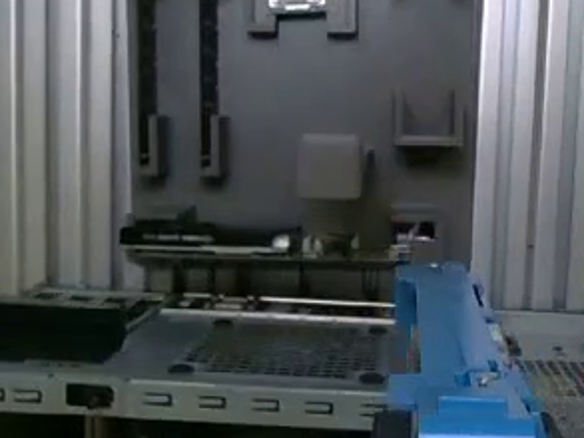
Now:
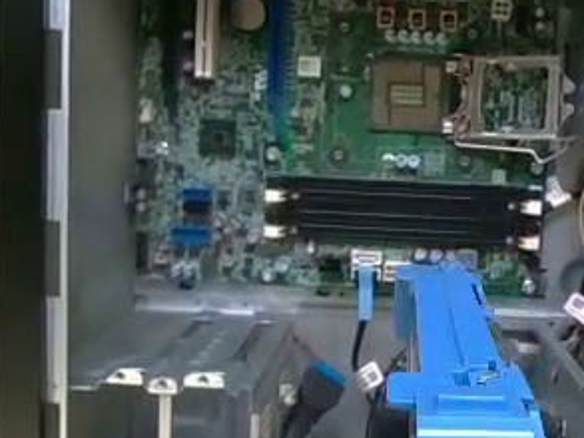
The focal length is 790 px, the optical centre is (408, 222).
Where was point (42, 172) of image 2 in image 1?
out of view
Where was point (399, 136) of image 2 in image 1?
out of view
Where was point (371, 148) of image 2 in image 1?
out of view
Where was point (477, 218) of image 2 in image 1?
out of view
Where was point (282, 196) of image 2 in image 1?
out of view
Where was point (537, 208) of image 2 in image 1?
out of view
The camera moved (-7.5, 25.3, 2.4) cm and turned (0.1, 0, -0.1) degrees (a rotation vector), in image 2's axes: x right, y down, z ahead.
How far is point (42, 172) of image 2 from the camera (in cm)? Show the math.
Same point in image 1: out of view, so can't triangulate
Depth by eye ≈ 31.3 cm
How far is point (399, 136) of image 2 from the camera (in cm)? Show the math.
Same point in image 1: out of view, so can't triangulate
Depth by eye ≈ 46.8 cm
